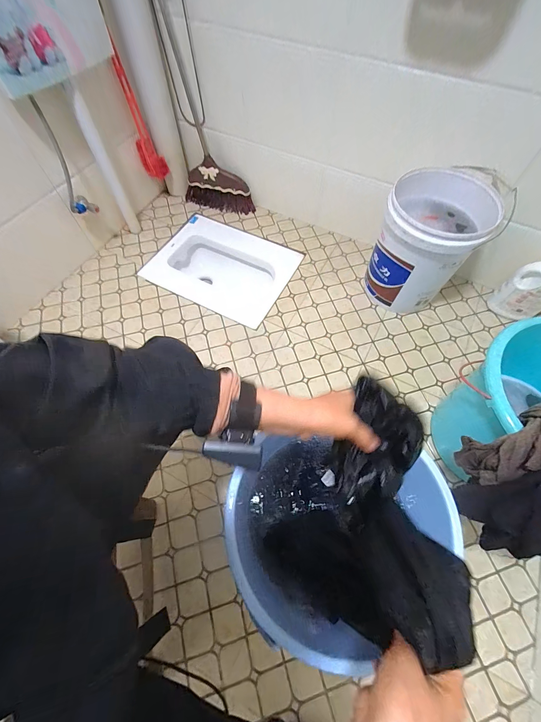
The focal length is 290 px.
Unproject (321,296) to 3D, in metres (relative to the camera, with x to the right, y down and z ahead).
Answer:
(0.201, -0.251, 1.147)

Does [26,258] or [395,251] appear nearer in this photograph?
[395,251]

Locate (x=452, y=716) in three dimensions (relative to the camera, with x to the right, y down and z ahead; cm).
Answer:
(15.2, 29.7, 24.5)

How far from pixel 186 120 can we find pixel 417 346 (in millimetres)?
1308

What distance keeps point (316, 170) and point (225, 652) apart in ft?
5.214

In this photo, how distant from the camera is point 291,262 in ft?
4.118

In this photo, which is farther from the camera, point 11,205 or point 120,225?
point 120,225

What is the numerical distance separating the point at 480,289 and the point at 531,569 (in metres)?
0.910

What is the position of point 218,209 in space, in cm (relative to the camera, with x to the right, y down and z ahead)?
(-24.9, -71.6, 138.3)

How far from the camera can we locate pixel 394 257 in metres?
0.926

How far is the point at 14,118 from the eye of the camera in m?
0.804

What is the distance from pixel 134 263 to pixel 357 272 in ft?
3.007

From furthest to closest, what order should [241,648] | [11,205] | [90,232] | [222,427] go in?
[90,232] → [11,205] → [241,648] → [222,427]

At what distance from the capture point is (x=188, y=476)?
2.748 feet

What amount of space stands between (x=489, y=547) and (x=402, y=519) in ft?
1.371

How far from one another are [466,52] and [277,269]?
81.9 centimetres

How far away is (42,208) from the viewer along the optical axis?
1.019 metres

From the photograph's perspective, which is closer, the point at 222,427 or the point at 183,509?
the point at 222,427

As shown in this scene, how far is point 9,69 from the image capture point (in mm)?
677

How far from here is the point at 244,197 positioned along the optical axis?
1.335 metres

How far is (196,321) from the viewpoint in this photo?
43.16 inches

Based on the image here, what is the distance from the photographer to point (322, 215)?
1.452 metres

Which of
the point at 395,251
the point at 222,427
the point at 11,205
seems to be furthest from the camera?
the point at 11,205
